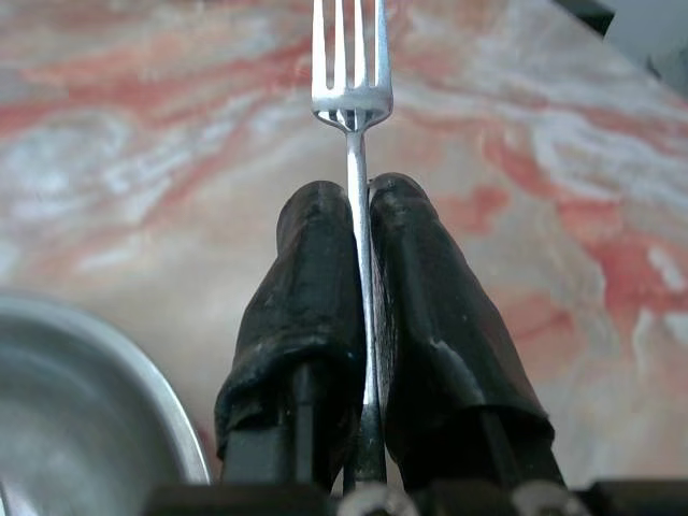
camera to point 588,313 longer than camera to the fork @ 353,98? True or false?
True
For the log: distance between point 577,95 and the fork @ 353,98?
~10.1 inches
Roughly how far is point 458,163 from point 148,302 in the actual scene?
~6.9 inches
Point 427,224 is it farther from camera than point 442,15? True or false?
False
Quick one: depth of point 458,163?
~9.6 inches
